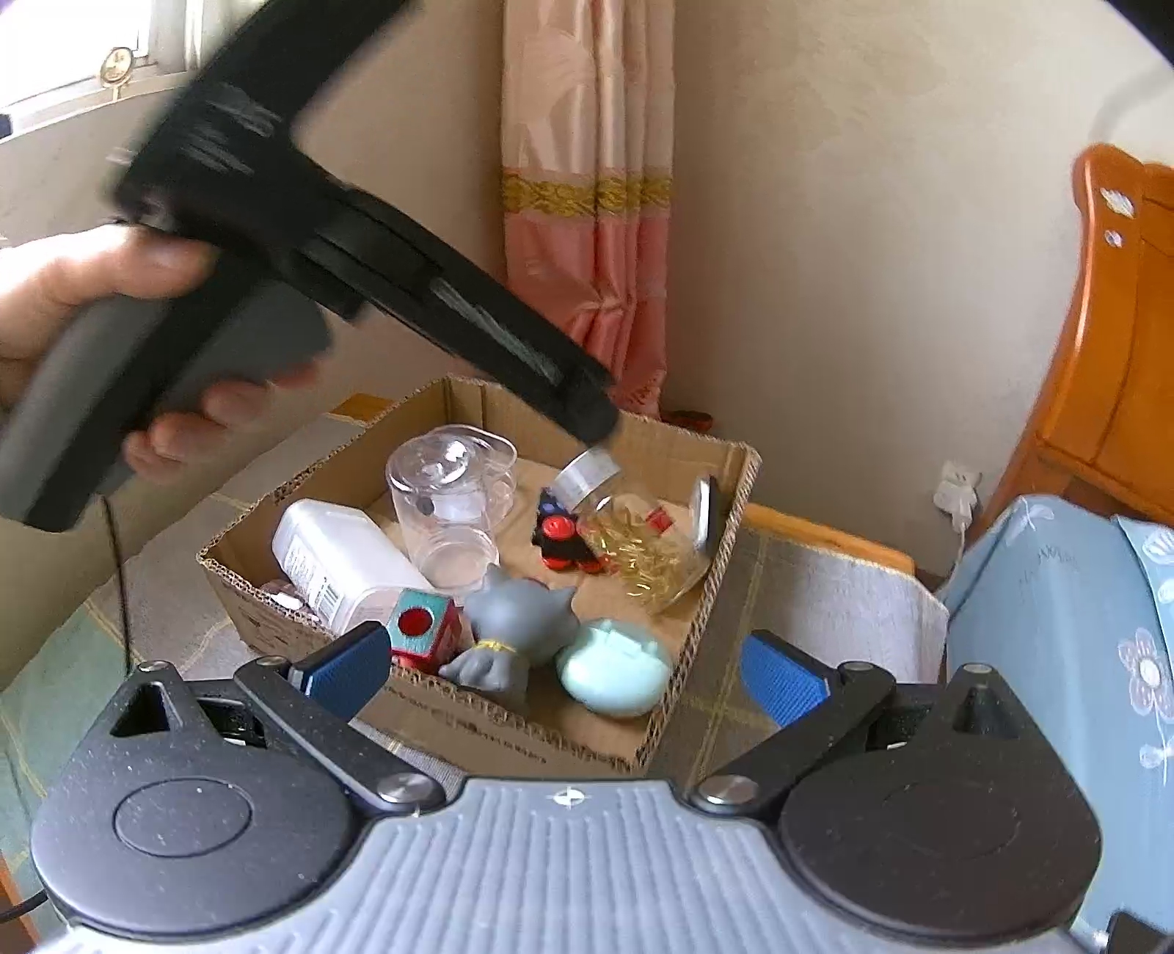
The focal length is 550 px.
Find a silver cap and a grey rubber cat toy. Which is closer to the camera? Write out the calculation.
Silver cap: pixel (593, 468), depth ≈ 30.7 cm
Grey rubber cat toy: pixel (519, 621), depth ≈ 26.1 cm
Compare the depths: 26.1 < 30.7
Closer: grey rubber cat toy
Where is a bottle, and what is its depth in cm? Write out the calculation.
Location: (625, 525)
Opposite edges: (574, 460), (683, 593)
Apparent size = √((683 − 574)² + (593 − 460)²) = 172 px
Real size ≈ 9.7 cm
Distance = focal length × real size ÷ apparent size = 550 × 9.7 ÷ 172 = 31.0 cm
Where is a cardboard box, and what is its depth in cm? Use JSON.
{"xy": [519, 753], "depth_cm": 20.3}
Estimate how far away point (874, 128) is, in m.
0.656
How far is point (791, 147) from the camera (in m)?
0.748
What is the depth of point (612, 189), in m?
0.631
